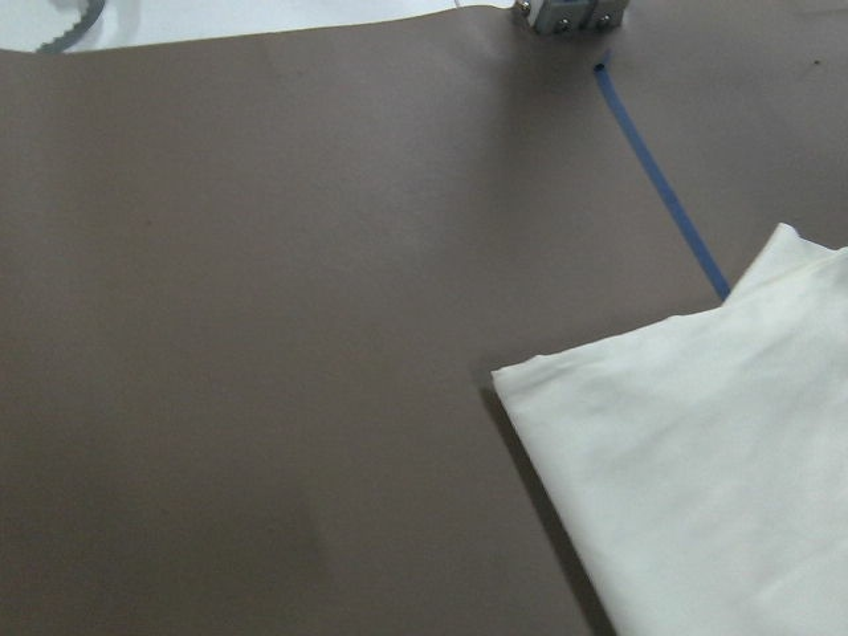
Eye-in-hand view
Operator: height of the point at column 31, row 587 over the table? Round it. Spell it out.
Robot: zero centimetres
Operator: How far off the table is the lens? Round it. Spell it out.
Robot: twenty-six centimetres
